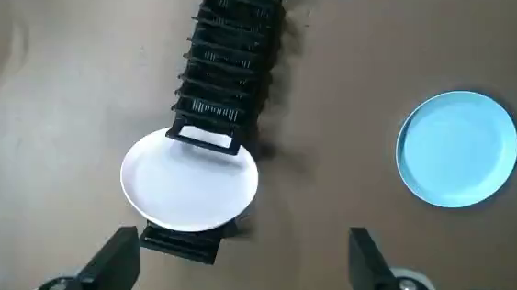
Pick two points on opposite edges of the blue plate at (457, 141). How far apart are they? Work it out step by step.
Physical size ≈ 18.4 cm
Edge pixels: (457, 91), (457, 206)
Size in the image = 206 - 91 = 115 px
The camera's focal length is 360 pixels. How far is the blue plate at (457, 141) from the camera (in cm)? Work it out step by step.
Distance from the camera = focal length * physical size / size in the image = 360 * 18.4 / 115 = 57.6 cm
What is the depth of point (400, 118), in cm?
55.4
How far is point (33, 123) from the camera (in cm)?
58.2
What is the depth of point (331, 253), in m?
0.59
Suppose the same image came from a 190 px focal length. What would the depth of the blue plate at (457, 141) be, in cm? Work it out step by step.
Distance from the camera = focal length * physical size / size in the image = 190 * 18.4 / 115 = 30.4 cm
